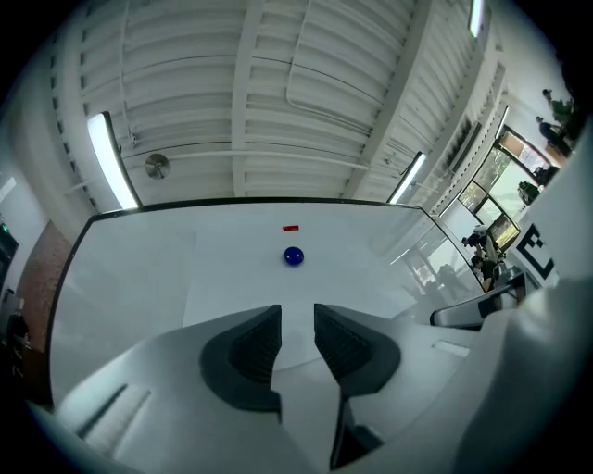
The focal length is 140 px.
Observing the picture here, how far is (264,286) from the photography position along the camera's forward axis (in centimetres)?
16.2

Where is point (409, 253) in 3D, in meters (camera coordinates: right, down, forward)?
(0.268, 0.039, 0.278)

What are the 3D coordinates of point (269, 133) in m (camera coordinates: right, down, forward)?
(-0.237, -0.917, 1.067)

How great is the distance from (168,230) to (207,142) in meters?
1.234

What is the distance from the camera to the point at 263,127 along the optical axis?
100.8 cm

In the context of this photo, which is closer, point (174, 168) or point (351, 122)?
point (174, 168)

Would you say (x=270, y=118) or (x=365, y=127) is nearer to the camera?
(x=270, y=118)

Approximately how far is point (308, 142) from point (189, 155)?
3.448 ft

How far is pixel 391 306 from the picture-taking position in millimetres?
178

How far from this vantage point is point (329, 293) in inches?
6.90

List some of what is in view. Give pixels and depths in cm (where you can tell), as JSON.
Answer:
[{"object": "magnet", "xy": [294, 257], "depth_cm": 19.3}, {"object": "ribbed white ceiling", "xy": [279, 93]}]

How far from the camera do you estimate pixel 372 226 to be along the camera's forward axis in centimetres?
30.5

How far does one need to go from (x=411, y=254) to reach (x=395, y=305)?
6.72 inches

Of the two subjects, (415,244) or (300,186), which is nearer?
(415,244)

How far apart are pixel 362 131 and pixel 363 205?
1496 millimetres

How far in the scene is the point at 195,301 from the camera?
128mm

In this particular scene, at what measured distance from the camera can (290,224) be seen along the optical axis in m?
0.244

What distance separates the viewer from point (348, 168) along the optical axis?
5.283 feet
